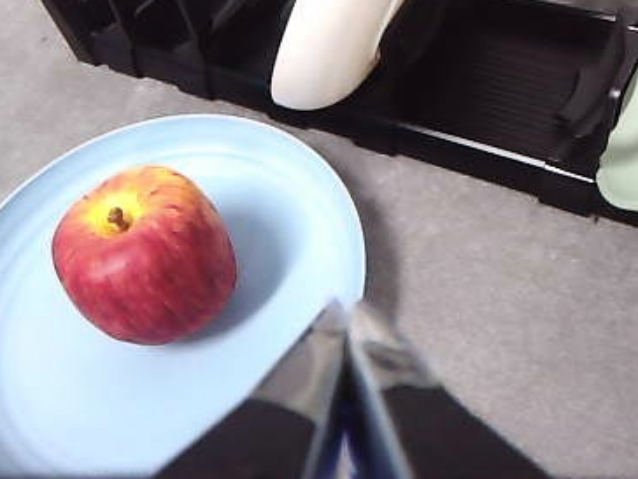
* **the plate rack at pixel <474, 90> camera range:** 40cm
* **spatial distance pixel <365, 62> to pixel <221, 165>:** 11cm
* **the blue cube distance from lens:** No blue cube in view
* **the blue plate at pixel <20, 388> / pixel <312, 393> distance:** 29cm
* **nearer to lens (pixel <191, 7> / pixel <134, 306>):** Pixel <134, 306>
